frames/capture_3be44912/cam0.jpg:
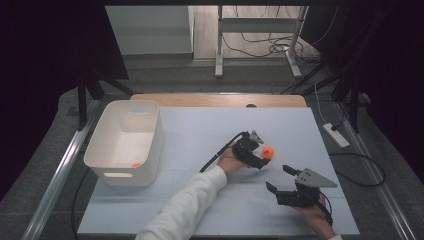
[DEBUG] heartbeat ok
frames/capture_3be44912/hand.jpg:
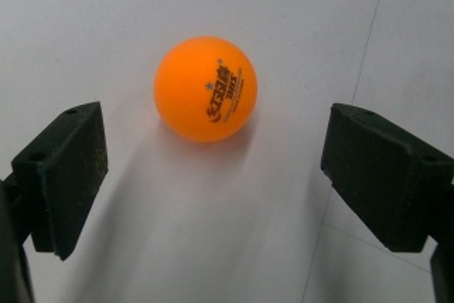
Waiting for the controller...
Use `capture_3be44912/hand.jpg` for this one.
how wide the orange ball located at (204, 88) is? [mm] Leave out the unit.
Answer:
36
